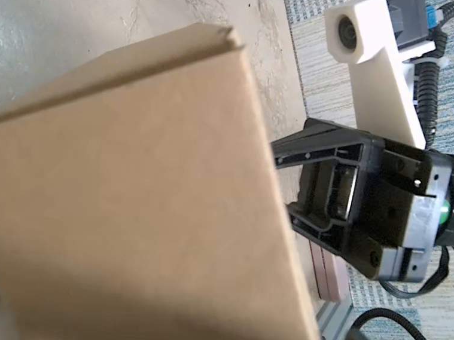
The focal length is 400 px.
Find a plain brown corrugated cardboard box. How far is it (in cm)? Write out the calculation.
Pixel: (118, 193)
Edges: (20, 332), (294, 250)
Span in pixels = √((294 - 20)² + (332 - 250)²) = 286 px
True span ≈ 5.1 cm
Distance from the camera = focal length × true span / span in pixels = 400 × 5.1 / 286 = 7.1 cm
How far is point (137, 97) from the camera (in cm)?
6.1
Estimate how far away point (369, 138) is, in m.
0.22
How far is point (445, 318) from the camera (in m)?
0.62
